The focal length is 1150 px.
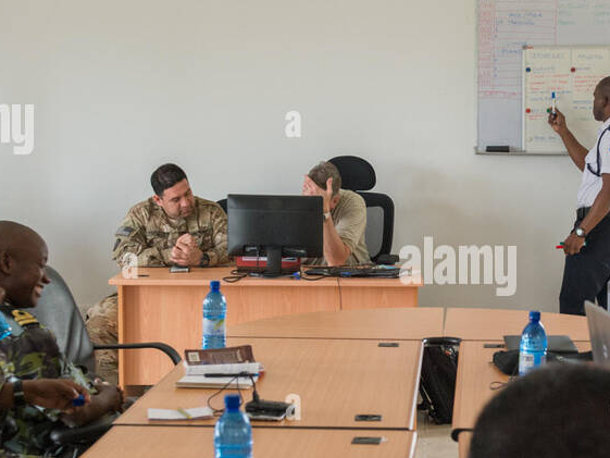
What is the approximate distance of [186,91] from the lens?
675 cm

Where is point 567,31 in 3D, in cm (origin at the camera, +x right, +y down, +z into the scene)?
(147, -112, 642)

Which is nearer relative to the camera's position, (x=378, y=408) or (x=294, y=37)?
(x=378, y=408)

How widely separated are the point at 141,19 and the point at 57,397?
12.5ft

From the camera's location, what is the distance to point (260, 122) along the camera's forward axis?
22.0 ft

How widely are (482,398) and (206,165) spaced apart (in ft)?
12.9

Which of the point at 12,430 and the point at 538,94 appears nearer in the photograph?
the point at 12,430

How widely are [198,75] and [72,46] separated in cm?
72

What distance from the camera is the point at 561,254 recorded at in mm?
6557

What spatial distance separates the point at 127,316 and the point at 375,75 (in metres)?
2.10

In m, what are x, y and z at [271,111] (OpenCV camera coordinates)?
(-0.18, -0.67, 6.70)

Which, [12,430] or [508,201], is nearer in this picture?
[12,430]

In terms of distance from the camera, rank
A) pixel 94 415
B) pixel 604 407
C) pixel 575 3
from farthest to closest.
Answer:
1. pixel 575 3
2. pixel 94 415
3. pixel 604 407

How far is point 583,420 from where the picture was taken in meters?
1.04

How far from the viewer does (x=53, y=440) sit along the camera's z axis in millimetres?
3373

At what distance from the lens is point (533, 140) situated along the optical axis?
21.4 ft

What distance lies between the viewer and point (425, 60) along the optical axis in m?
6.59

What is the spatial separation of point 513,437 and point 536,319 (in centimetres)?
253

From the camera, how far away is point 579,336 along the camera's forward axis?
12.8ft

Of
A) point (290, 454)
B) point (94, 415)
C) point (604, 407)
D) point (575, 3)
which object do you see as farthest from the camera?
point (575, 3)

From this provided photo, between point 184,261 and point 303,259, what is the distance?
23.4 inches

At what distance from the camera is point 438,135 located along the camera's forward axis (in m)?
6.63

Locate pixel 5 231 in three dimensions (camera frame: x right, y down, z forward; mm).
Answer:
(-865, 12, 3511)
